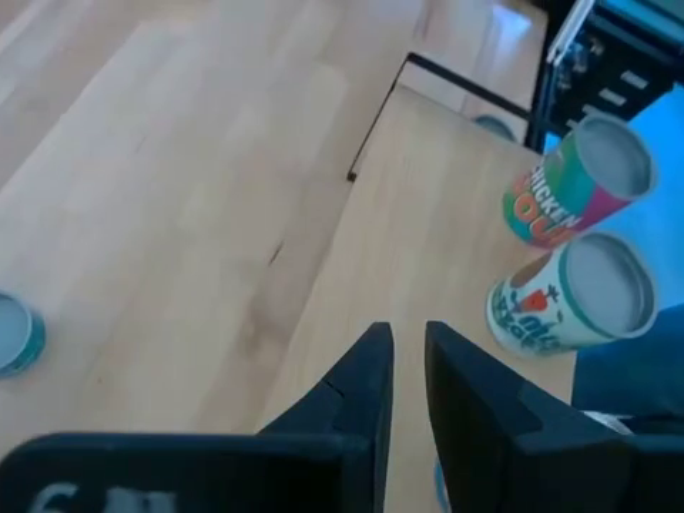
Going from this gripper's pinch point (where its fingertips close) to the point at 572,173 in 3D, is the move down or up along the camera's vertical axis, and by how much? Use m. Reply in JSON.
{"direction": "up", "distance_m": 0.074}

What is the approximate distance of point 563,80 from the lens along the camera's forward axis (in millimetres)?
797

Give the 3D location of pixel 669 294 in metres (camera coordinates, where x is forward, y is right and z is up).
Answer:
(1.686, 1.241, -0.143)

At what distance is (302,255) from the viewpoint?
0.460m

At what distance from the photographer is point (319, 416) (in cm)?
6.3

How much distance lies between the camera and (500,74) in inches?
25.03

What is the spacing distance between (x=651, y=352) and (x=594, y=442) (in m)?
0.946

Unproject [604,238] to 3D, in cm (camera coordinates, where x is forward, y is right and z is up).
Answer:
(26.7, 15.7, 1.1)

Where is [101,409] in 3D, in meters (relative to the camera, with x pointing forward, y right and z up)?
(0.368, -0.189, -0.121)

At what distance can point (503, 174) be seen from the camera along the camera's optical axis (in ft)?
1.220

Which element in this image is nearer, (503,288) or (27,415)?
(503,288)

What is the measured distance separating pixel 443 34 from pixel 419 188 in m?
0.396

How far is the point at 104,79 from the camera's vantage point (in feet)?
1.564

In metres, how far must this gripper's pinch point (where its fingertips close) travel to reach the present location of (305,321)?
0.181

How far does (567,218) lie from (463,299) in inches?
3.58

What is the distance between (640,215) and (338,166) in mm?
1770

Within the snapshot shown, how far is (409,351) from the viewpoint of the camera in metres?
0.294

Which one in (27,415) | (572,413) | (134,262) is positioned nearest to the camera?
(572,413)

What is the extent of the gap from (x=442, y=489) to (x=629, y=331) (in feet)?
0.456

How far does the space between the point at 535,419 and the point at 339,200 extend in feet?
1.448

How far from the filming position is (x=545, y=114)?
0.632m

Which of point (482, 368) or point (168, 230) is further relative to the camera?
point (168, 230)

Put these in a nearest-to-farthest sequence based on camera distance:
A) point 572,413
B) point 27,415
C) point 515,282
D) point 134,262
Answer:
point 572,413 → point 515,282 → point 27,415 → point 134,262

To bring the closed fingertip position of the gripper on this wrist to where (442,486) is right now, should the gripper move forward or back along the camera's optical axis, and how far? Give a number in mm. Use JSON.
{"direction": "forward", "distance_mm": 156}

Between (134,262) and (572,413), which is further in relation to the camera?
(134,262)

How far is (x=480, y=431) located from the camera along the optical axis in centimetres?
6.6

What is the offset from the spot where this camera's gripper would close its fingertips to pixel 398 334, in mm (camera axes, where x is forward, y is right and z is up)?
(188, 22, -30)
